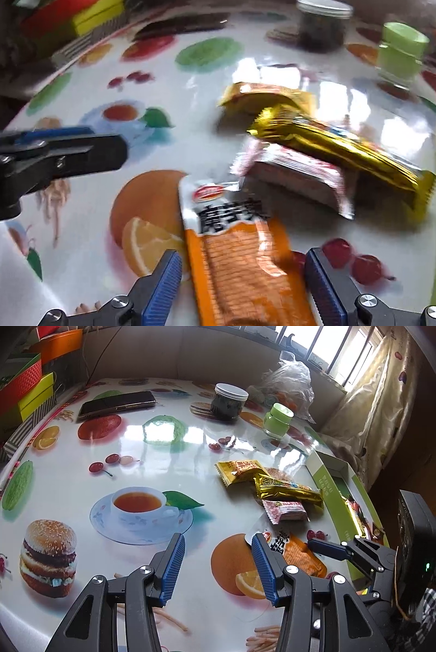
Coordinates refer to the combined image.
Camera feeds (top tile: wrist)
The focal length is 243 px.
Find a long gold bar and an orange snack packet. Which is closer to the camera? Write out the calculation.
Long gold bar: pixel (341, 150), depth ≈ 13.4 cm
Orange snack packet: pixel (250, 276), depth ≈ 11.3 cm
Compare the depths: 11.3 < 13.4
Closer: orange snack packet
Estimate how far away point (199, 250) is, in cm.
12.5
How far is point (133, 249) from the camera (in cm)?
13.2
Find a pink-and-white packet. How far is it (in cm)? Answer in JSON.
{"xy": [302, 174], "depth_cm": 13.0}
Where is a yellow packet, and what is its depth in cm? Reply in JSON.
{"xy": [265, 95], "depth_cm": 17.3}
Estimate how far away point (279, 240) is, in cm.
12.6
